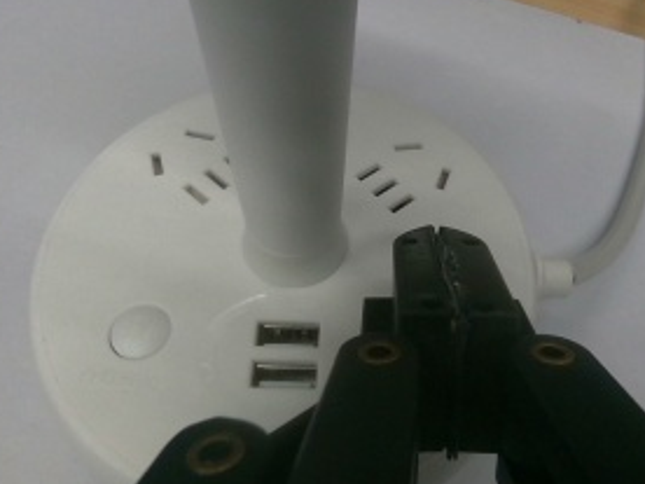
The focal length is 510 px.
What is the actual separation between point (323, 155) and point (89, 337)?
0.07 meters

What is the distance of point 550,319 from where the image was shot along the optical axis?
141 mm

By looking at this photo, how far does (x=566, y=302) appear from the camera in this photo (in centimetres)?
14.4

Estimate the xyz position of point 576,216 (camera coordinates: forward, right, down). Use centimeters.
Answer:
(16.2, 8.5, -0.9)

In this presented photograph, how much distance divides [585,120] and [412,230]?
11.1cm

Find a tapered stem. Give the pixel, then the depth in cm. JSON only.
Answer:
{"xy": [272, 108], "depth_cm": 7.6}

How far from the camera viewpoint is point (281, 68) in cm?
7.0

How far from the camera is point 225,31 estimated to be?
66 mm

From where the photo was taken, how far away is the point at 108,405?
10.2 centimetres

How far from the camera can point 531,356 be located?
6.8 cm

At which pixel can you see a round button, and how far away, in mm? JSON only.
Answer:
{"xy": [139, 330], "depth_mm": 110}

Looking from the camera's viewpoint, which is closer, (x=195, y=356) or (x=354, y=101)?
(x=195, y=356)

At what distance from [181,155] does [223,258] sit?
33 millimetres

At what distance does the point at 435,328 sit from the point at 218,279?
5.7cm

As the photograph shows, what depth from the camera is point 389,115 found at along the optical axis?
0.14 meters

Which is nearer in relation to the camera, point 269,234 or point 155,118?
point 269,234

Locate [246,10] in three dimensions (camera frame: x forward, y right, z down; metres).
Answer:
(0.063, -0.009, -0.028)

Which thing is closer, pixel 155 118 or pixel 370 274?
pixel 370 274

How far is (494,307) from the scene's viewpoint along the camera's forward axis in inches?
2.96
